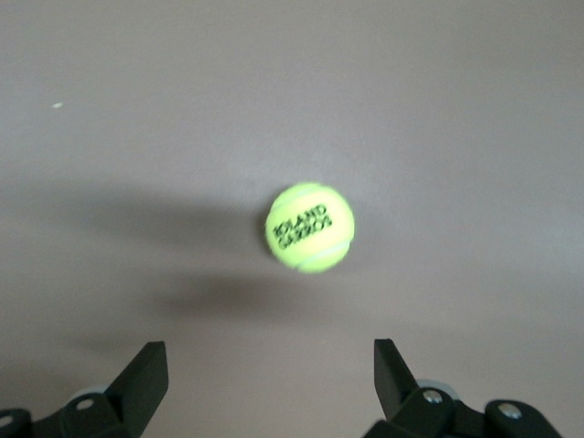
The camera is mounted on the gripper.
Could a parallel gripper set to 0.034 m close around the ball seen at 309,227?
no
Camera-to-ball seen at 309,227 range (metres)?
0.25 m
